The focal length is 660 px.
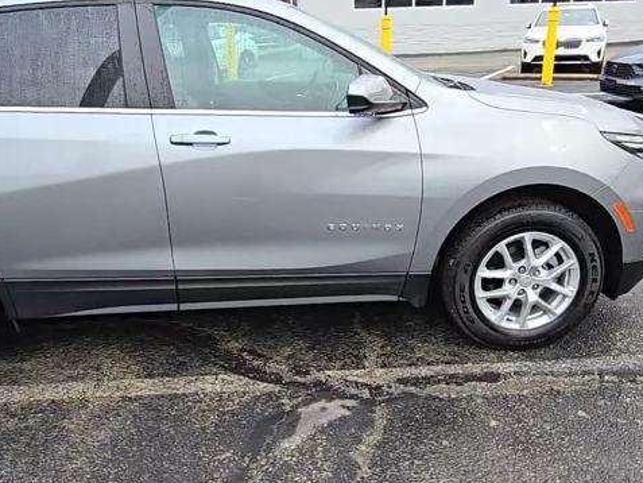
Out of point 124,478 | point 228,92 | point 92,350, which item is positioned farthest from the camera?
point 92,350

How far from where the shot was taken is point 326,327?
11.6 ft

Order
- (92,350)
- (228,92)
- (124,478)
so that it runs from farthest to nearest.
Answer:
(92,350) > (228,92) > (124,478)

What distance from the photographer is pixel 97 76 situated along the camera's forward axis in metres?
2.84

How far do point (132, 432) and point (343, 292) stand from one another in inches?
43.3

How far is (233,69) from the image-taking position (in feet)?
9.69

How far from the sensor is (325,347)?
3317 mm

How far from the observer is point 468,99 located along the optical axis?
9.89ft

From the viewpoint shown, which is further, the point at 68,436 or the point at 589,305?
the point at 589,305

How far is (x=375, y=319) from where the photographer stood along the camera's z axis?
3.60 metres

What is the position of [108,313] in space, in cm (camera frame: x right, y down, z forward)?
(-98, 33, 304)

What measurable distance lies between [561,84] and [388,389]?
11.5 meters

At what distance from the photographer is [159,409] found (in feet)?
9.38

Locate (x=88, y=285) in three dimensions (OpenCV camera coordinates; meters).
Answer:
(-1.05, 0.20, 2.96)

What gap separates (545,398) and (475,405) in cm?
31

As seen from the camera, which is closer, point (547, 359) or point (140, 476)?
point (140, 476)

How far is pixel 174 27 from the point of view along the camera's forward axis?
114 inches

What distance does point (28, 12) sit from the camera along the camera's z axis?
2.89 meters

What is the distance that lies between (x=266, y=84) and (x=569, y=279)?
5.62 ft

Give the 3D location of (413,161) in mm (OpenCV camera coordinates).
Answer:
(403, -354, 2878)

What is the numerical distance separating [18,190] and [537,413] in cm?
237

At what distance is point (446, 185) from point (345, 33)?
0.93 m

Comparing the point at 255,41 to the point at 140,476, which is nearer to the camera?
the point at 140,476
